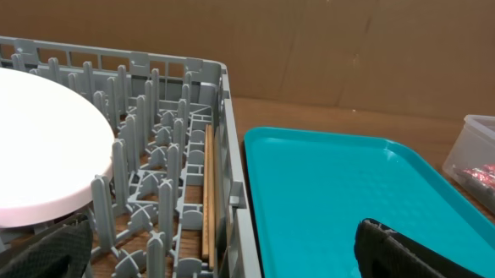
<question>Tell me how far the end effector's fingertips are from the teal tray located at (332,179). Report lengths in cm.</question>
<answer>34.3 cm</answer>
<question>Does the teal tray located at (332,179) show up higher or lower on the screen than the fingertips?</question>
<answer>higher</answer>
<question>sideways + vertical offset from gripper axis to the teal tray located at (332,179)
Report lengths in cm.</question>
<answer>right 15.5 cm; down 16.4 cm</answer>
